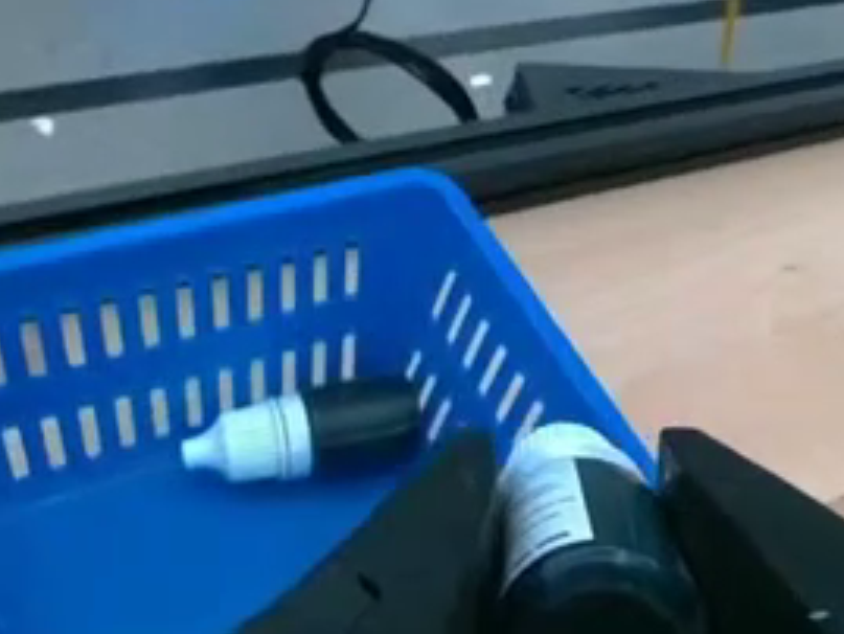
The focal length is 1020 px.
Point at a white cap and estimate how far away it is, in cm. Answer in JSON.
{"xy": [252, 447], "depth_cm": 20.5}
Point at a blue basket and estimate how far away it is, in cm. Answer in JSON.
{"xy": [76, 563], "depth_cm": 19.6}
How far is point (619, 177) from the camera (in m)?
0.307
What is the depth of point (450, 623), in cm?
6.6
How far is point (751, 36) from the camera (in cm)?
203.2
